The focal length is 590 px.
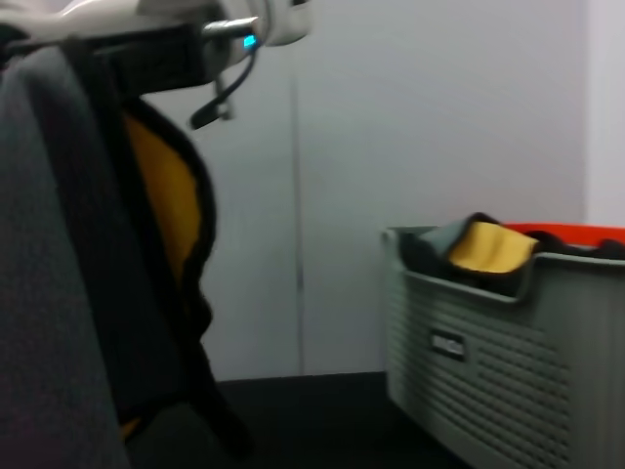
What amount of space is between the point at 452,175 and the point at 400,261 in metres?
0.236

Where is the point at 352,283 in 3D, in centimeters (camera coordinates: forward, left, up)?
(72.4, -4.1, -5.9)

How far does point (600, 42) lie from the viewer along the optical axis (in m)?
0.770

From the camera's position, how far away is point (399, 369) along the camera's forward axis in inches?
23.44

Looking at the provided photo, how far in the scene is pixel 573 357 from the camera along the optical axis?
382 mm

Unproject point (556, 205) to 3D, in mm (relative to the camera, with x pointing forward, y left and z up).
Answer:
(795, -316, 40)

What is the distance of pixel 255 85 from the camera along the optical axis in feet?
2.253

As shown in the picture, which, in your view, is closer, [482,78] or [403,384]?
[403,384]

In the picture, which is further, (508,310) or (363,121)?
(363,121)

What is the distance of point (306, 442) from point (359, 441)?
51 mm

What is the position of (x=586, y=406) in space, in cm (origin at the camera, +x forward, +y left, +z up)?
(37.9, -17.0, -10.9)

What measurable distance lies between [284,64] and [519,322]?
41.8 centimetres

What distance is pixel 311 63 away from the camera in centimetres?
70.0

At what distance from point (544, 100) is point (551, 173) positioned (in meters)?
0.096

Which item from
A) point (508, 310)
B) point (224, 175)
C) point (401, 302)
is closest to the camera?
point (508, 310)

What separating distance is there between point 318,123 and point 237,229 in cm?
15.9

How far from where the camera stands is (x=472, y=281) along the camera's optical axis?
49.4 cm

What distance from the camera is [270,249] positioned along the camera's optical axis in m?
0.701

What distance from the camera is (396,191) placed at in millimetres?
736

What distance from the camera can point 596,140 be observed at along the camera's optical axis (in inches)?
31.06

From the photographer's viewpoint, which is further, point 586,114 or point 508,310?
point 586,114

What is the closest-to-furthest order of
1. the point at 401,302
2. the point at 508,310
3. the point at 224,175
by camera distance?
the point at 508,310, the point at 401,302, the point at 224,175

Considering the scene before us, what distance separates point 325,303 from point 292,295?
0.042 meters
